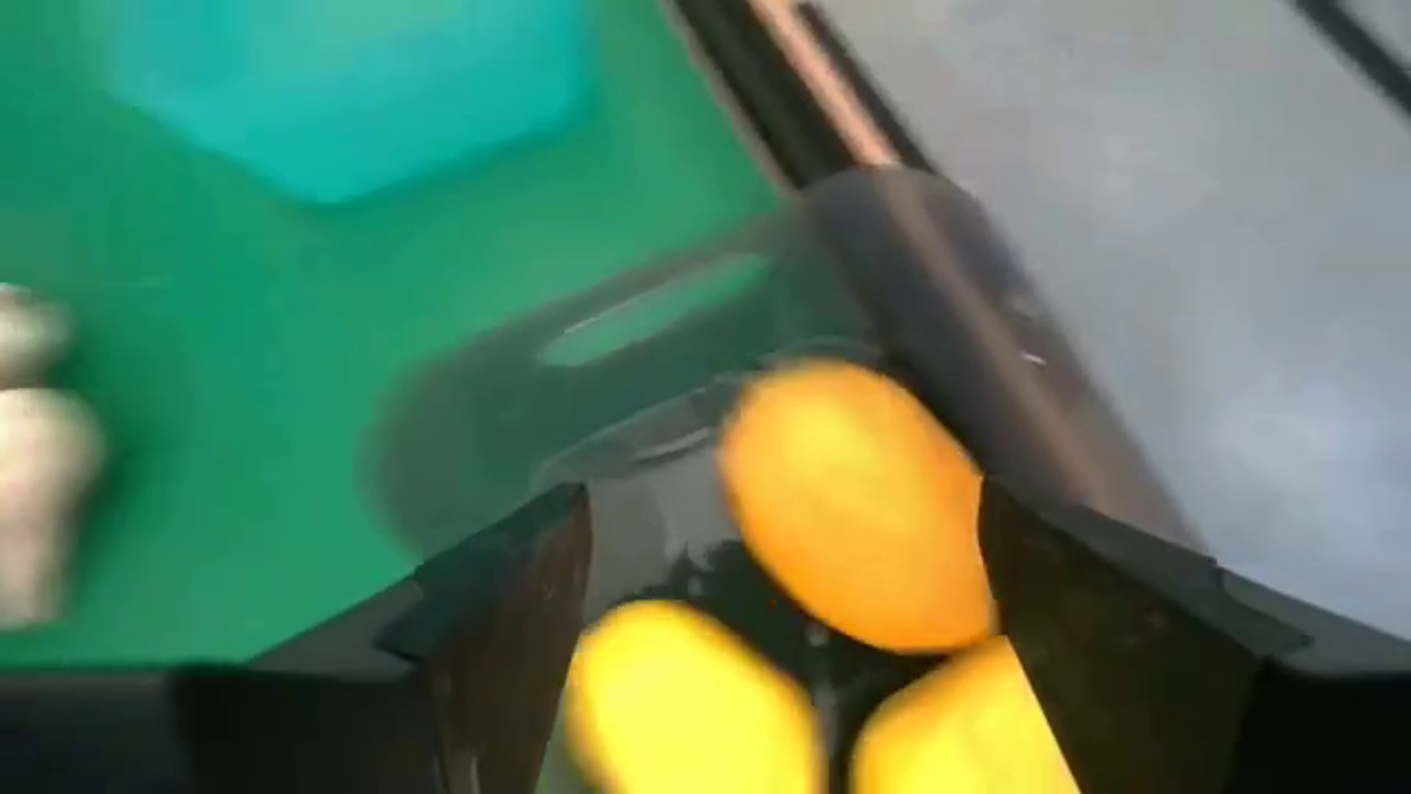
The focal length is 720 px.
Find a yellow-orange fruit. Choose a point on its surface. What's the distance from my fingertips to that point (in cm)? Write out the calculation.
Where the fingertips would meet: pixel (770, 515), depth ≈ 10.9 cm
Yellow-orange fruit: pixel (856, 506), depth ≈ 17.9 cm
Forward = object depth − fingertip depth = 17.9 − 10.9 = 7.0 cm
Right of the fingertips ≈ 2.8 cm
Down from the fingertips ≈ 1.0 cm
Straight-line distance = √(forward² + right² + down²) = √(7.0² + 2.8² + 1.0²) = 7.6 cm
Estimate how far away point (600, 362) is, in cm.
24.8
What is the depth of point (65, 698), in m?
0.036
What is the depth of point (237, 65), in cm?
22.3
